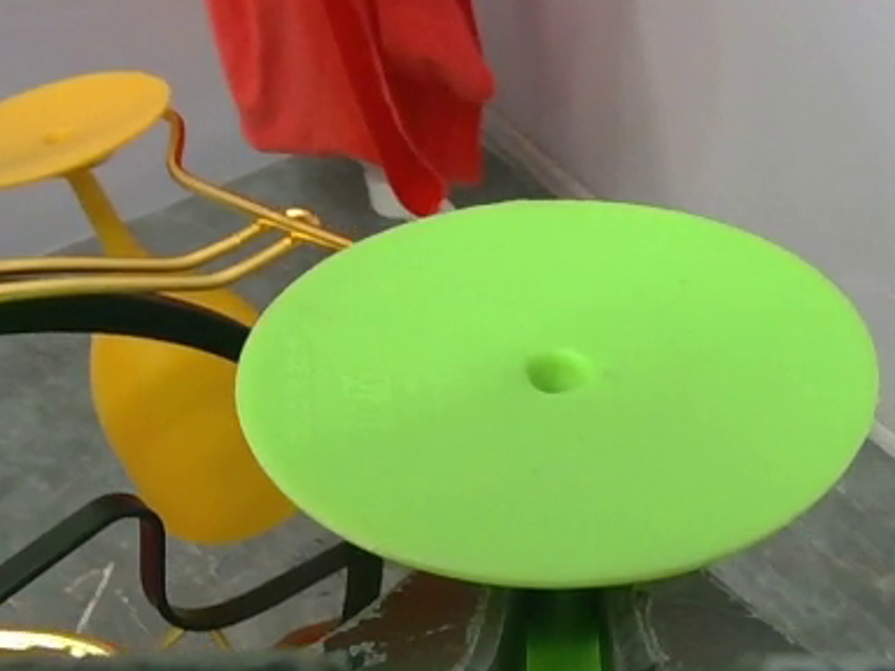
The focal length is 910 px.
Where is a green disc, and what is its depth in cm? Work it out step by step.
Pixel: (516, 394)
Edge pixels: (238, 393), (875, 393)
Span in the image = 875 - 238 = 637 px
Real span ~ 6.9 cm
Depth = focal length * real span / span in the image = 910 * 6.9 / 637 = 9.9 cm
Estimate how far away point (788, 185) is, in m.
0.462
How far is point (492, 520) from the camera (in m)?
0.086
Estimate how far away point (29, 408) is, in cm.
57.8
